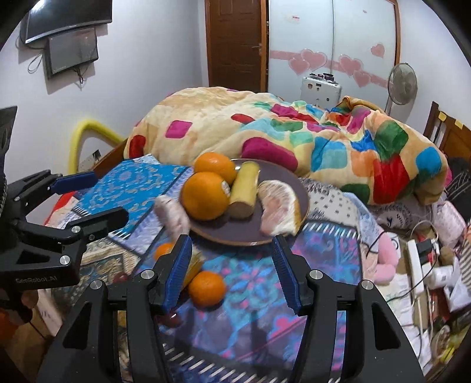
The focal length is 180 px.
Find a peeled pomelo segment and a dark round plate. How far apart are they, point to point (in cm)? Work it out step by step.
Peeled pomelo segment: pixel (280, 206), depth ≈ 22.9 cm
Dark round plate: pixel (303, 203), depth ≈ 24.9 cm
Gap across the image ≈ 4.1 cm
Depth gap = 24.9 - 22.9 = 2.0 cm
Distance = sqrt(gap across the image^2 + depth gap^2) = sqrt(4.1^2 + 2.0^2) = 4.6 cm
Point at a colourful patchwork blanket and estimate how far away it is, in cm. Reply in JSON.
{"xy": [294, 132], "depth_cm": 55.9}
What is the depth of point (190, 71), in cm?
201.6
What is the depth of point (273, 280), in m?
0.185
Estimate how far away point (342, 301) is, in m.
0.059
